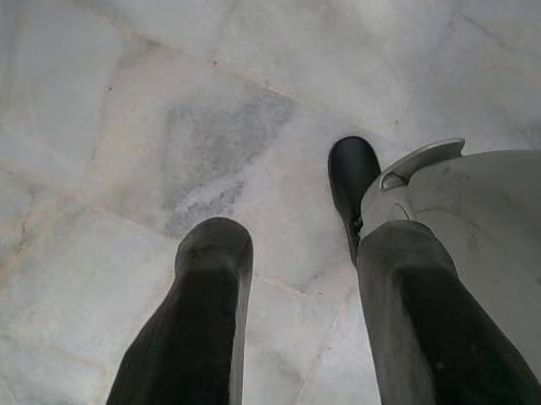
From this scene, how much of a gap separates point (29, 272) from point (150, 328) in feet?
2.09

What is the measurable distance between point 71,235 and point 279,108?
330 mm

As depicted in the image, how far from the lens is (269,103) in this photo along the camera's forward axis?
0.57 m

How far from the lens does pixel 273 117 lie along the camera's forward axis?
0.57 meters

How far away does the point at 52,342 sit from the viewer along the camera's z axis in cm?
61.9

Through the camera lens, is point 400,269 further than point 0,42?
No

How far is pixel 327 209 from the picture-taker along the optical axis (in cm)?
57.6

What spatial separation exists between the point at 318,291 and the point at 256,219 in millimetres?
128

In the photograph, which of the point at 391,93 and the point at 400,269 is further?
the point at 391,93

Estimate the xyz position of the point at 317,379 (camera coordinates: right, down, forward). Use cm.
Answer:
(6.6, 24.6, 60.2)

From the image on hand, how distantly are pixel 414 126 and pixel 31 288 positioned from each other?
563mm

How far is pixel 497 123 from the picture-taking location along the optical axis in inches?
21.78

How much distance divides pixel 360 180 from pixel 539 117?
0.24 m

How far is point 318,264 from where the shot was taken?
586 mm

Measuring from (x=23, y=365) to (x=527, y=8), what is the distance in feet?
2.68

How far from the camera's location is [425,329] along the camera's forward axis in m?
0.06

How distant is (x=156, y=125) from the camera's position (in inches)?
22.76

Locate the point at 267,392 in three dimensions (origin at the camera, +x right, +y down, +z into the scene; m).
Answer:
(-0.003, 0.267, 0.608)

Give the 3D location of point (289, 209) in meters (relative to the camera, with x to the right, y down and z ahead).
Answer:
(0.026, 0.010, 0.579)

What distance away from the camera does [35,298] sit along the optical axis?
0.62 meters
